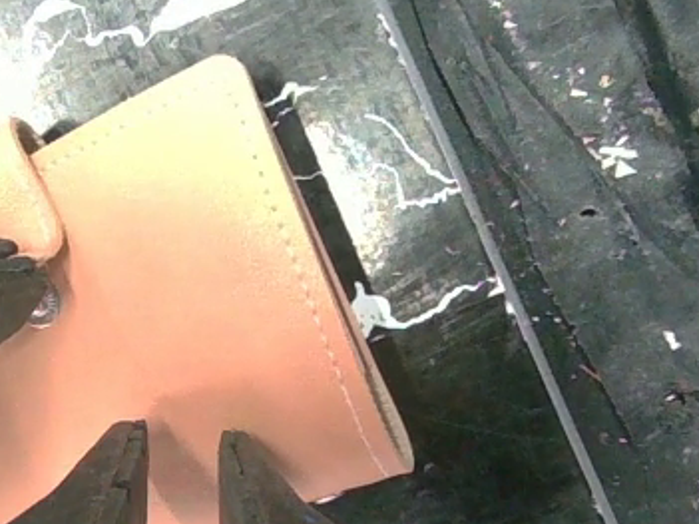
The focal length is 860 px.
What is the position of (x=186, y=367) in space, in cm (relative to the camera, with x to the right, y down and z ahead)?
(-2.9, 1.9, 14.9)

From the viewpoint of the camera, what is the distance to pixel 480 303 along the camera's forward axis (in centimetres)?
15.1

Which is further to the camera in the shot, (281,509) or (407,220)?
(407,220)

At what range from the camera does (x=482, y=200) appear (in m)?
0.163

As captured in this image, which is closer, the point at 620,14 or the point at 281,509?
the point at 281,509

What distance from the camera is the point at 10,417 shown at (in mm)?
155

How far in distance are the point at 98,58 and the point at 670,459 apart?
0.126 meters

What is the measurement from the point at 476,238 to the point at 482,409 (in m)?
0.029

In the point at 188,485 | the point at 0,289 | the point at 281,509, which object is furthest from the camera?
the point at 188,485

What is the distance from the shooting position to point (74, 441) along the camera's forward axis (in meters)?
0.154

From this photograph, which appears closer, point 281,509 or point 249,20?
point 281,509

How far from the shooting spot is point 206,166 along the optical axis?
0.147 m

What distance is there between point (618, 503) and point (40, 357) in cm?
11.0

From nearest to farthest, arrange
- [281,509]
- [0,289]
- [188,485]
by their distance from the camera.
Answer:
[281,509] → [0,289] → [188,485]

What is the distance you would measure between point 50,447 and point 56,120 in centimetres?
6.3

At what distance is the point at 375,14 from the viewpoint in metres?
0.150

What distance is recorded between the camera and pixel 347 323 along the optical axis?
0.149 m

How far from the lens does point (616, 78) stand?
15.5 cm

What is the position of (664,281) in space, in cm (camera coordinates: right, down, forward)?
(5.2, 0.4, 15.6)

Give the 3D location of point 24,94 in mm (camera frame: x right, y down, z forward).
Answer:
(-64, -33, 164)

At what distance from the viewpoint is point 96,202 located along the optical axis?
0.490 feet

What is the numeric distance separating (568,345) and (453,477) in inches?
1.25
